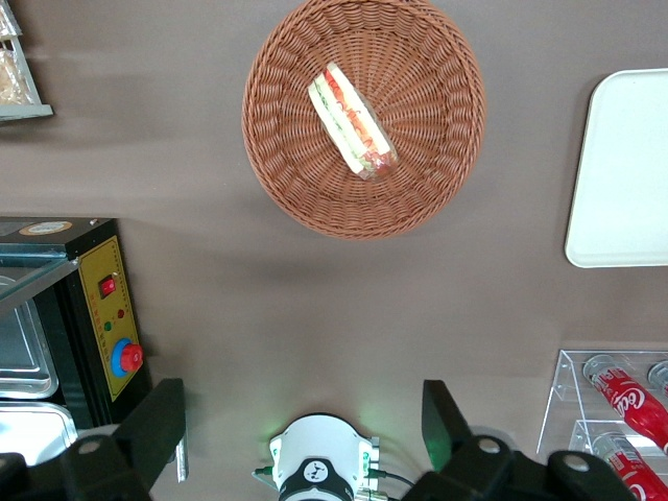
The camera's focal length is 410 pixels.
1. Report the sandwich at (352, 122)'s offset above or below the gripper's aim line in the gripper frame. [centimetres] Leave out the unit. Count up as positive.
+15
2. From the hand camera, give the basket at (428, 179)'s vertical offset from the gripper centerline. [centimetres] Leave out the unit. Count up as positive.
+9
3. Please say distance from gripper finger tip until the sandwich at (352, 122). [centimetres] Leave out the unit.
35
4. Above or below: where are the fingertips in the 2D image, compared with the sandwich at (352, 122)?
below
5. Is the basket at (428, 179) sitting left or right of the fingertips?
right
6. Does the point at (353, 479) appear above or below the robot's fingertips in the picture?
below
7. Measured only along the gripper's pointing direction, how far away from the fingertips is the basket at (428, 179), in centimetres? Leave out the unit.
40
